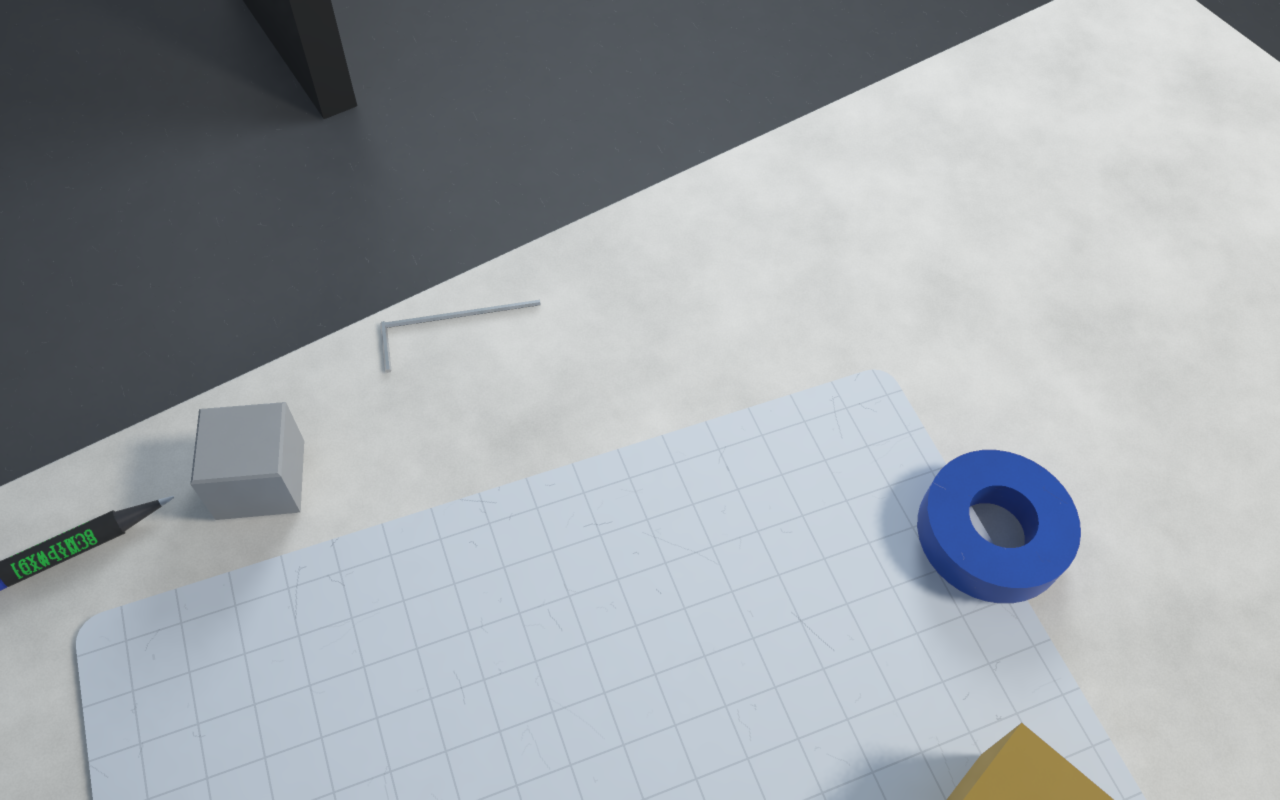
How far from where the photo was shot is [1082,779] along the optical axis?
0.399 metres

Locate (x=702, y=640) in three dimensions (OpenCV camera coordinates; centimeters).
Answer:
(2.8, 10.7, 47.5)

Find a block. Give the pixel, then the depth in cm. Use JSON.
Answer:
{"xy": [248, 461], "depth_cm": 47.3}

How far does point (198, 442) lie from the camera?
0.477 meters

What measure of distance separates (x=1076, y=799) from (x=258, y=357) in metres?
1.360

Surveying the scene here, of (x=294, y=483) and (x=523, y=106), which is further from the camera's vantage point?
(x=523, y=106)

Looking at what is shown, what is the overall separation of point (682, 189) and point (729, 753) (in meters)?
0.321

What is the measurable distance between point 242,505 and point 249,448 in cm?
3.1

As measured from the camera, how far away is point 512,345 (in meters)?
0.558

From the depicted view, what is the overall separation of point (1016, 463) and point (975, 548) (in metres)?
0.052

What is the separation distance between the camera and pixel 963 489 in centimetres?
49.8

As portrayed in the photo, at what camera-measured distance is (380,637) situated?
0.470m

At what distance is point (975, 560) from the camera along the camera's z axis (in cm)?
47.9

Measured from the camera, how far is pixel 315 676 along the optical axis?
460 millimetres

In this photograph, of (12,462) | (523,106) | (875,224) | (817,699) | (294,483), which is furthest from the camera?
(523,106)

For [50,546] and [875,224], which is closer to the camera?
[50,546]

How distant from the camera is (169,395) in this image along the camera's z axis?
149.6 cm

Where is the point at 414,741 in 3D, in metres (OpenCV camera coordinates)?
(-0.095, 0.144, 0.447)
